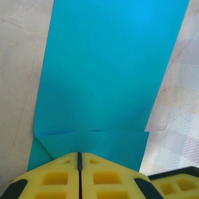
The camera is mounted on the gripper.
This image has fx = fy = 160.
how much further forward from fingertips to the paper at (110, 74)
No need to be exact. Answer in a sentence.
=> The along-axis distance from the fingertips to the paper at (110, 74) works out to 2 centimetres.
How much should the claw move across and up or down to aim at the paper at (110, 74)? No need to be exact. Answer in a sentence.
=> To face the paper at (110, 74) head-on, the hand should translate 2 centimetres right and 4 centimetres up.
